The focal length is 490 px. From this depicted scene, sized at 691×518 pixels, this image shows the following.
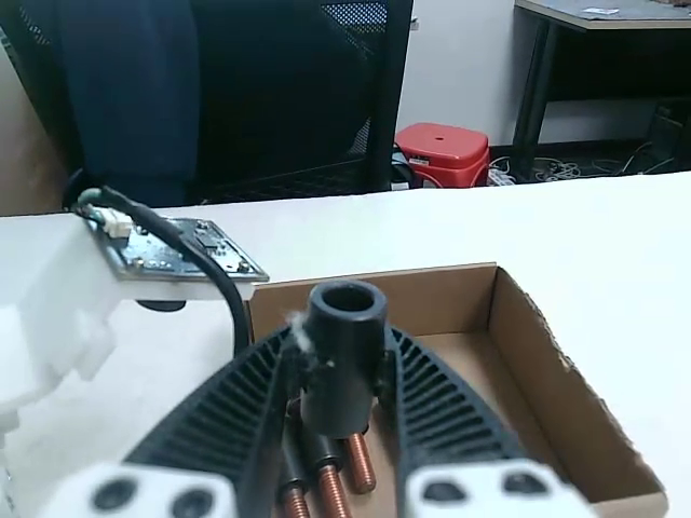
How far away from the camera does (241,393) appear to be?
0.101 metres

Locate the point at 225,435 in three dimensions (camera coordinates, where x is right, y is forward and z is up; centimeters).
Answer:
(-2.4, 9.1, -3.3)

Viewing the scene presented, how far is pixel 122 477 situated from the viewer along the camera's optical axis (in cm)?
7.5

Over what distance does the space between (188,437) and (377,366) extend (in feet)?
0.166

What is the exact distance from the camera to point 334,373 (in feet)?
0.394

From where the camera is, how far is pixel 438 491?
0.244ft

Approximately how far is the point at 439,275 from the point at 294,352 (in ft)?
0.729

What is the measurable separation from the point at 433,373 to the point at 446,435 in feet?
0.061

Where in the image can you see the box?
(540, 356)

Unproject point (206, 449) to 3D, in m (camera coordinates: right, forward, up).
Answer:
(-0.026, 0.087, -0.034)

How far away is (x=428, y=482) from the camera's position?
75 millimetres

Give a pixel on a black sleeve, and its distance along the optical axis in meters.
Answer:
(346, 351), 0.117 meters

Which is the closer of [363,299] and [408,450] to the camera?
[408,450]

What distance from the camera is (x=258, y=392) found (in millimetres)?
104

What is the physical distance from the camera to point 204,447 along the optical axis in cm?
8.7

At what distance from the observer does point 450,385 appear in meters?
0.104
